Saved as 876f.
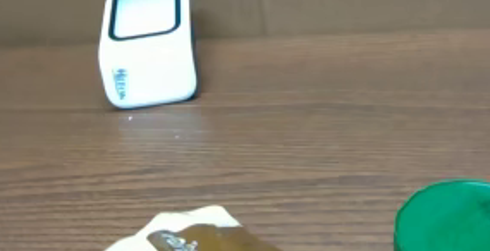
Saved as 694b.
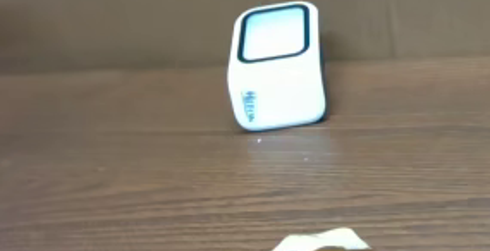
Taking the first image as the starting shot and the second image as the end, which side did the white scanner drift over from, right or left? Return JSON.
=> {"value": "left"}
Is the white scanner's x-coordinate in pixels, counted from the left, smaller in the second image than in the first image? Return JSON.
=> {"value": "no"}
